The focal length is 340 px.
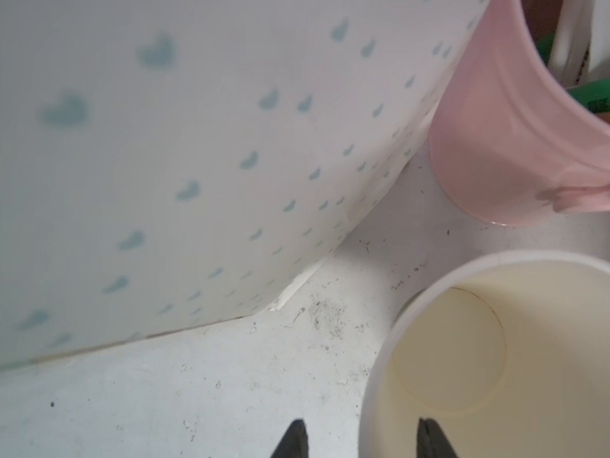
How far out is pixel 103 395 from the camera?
208 millimetres

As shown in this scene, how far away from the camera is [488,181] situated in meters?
0.14

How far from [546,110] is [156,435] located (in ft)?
0.75

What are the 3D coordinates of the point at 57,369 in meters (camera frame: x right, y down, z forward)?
(-0.134, 0.074, 0.215)

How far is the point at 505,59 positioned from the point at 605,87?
47 mm

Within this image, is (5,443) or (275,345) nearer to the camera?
(275,345)

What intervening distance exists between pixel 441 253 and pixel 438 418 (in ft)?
0.27

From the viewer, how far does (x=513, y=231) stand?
0.18m

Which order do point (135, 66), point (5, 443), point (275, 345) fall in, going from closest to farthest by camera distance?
point (135, 66) < point (275, 345) < point (5, 443)

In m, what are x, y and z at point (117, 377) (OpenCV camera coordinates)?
(-0.101, 0.078, 0.208)

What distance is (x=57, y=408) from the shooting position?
21.2cm

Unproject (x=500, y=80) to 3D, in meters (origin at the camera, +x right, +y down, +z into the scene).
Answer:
(0.057, -0.041, 0.093)

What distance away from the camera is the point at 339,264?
19.2cm

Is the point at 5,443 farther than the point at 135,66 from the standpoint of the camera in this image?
Yes

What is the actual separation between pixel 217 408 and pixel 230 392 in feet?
0.03

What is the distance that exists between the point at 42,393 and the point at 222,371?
101 mm

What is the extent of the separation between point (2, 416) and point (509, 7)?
296 millimetres

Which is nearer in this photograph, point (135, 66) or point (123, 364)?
point (135, 66)

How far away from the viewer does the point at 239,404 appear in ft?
0.64

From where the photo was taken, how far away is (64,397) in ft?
0.70

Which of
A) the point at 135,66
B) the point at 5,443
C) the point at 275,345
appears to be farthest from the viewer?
the point at 5,443

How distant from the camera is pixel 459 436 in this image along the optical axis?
152mm

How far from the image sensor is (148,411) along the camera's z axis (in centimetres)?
20.3
